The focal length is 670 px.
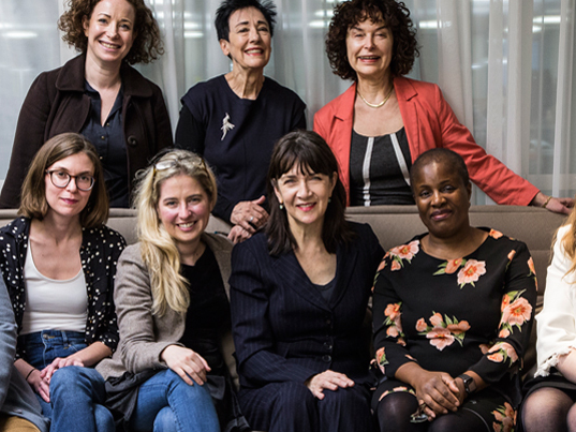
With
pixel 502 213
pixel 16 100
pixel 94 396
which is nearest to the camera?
pixel 94 396

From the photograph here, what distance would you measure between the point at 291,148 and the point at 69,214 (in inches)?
29.7

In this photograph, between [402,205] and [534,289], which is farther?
[402,205]

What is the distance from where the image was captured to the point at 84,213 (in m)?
2.26

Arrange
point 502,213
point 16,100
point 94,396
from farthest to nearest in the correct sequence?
point 16,100 → point 502,213 → point 94,396

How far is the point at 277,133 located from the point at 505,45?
3.78ft

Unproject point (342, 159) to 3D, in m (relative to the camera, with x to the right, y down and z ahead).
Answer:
(0.22, -0.23, 2.75)

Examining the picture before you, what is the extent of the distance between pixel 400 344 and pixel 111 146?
56.3 inches

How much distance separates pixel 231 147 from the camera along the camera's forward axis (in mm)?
2777

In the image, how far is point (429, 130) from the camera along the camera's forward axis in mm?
2752

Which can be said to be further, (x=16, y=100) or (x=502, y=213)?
(x=16, y=100)

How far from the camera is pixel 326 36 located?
298 centimetres

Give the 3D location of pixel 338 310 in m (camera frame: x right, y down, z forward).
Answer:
(0.15, 0.29, 2.03)

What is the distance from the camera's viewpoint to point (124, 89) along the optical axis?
9.11 ft

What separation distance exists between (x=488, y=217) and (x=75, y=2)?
188 cm

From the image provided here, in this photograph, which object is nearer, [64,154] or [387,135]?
[64,154]

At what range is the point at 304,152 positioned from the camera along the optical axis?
206cm

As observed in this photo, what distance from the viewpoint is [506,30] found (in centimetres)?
307

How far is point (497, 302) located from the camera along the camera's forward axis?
1.95 m

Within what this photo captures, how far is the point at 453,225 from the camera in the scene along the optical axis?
2011mm

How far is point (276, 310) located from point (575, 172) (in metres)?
1.86

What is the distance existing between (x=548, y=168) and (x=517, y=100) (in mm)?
388

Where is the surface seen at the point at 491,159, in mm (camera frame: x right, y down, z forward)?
(847, -236, 2815)
